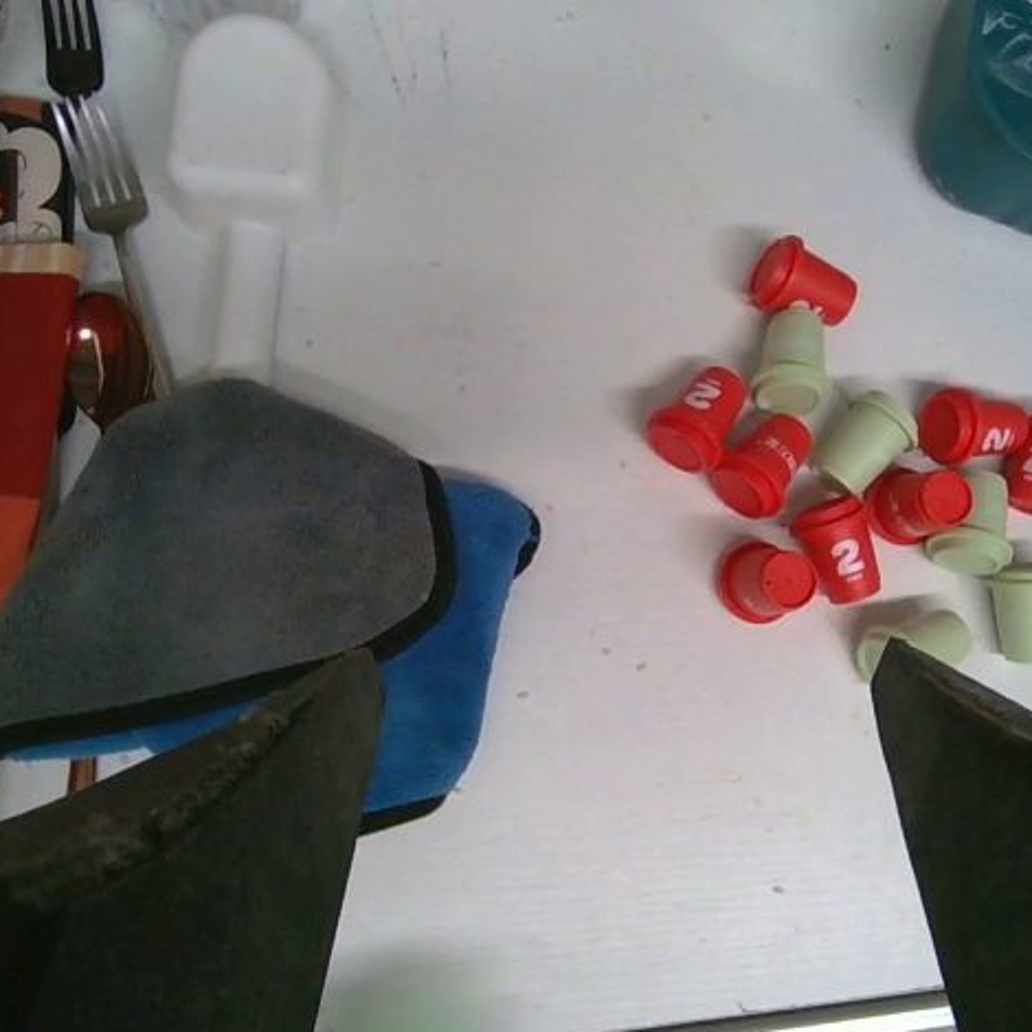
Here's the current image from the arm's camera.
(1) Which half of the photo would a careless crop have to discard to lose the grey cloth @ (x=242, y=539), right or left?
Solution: Left.
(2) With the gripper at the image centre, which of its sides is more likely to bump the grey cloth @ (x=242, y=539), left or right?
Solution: Left.
